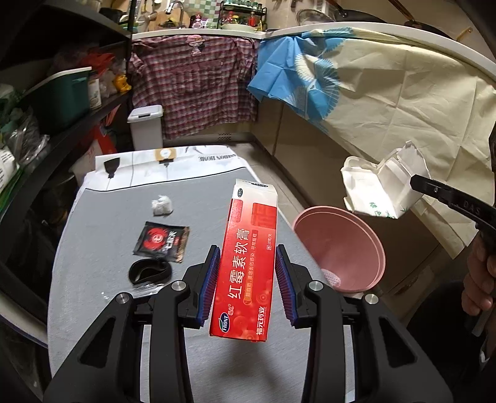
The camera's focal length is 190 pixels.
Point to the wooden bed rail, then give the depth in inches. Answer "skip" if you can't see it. skip
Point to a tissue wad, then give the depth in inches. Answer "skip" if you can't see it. x=161, y=205, 13 inches
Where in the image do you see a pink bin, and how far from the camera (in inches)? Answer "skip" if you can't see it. x=341, y=251, 20 inches
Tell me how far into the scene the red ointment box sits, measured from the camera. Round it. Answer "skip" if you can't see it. 4 inches or so.
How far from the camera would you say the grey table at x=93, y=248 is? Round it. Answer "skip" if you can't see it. Estimated at 10 inches.
